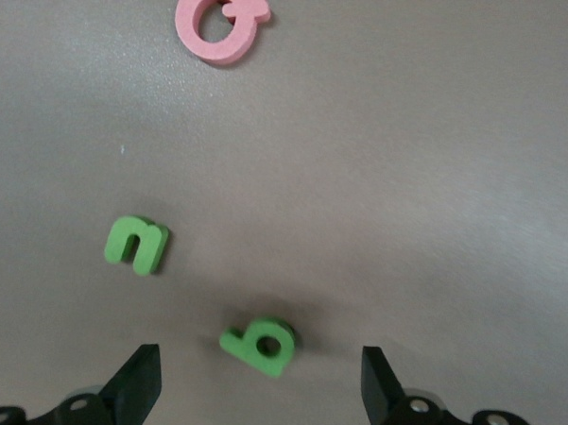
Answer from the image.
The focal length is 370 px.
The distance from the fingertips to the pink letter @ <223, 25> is 6.0 in.
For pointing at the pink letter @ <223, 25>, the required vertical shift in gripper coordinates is up.
